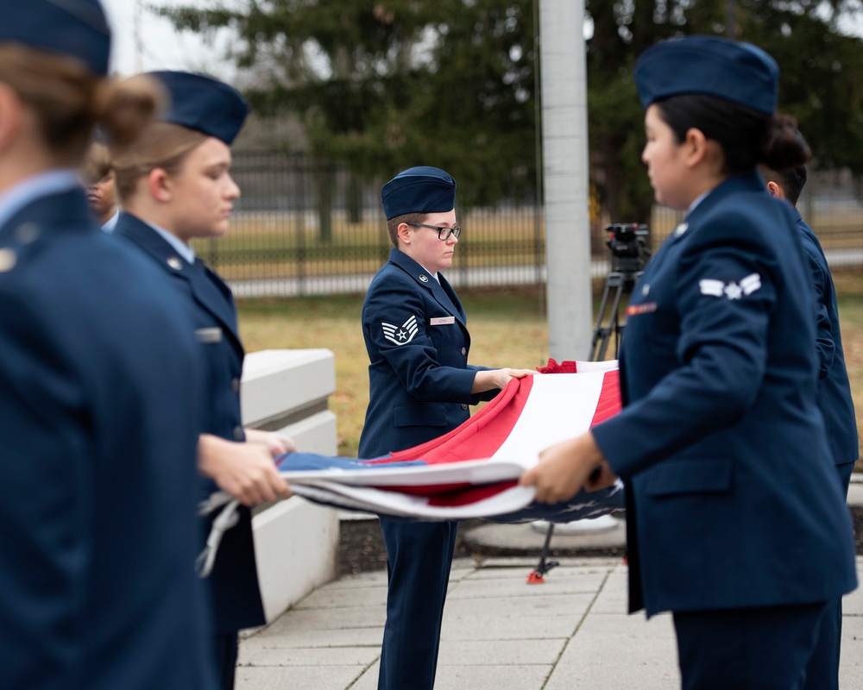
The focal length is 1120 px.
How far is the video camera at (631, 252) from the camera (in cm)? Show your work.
Opposite edges: (625, 223), (629, 291)
Real size ~ 37.8 cm
Size in the image = sqrt((629 - 625)**2 + (291 - 223)**2) = 68 px
Distance = focal length * real size / size in the image = 1120 * 37.8 / 68 = 622.6 cm
